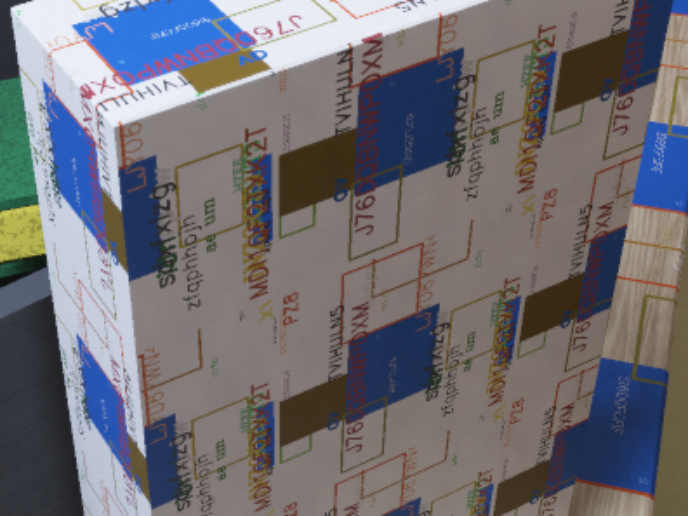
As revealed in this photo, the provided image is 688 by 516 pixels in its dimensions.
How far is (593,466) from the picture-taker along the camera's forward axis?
646 millimetres

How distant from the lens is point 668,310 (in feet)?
2.377

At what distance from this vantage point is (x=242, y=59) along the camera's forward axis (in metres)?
0.372

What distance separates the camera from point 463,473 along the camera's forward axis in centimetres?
53.2

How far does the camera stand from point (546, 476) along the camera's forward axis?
0.566m

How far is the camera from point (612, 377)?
2.257 ft

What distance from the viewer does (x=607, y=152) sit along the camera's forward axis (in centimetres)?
46.6

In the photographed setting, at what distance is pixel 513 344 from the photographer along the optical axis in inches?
19.71

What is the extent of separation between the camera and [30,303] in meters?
0.466
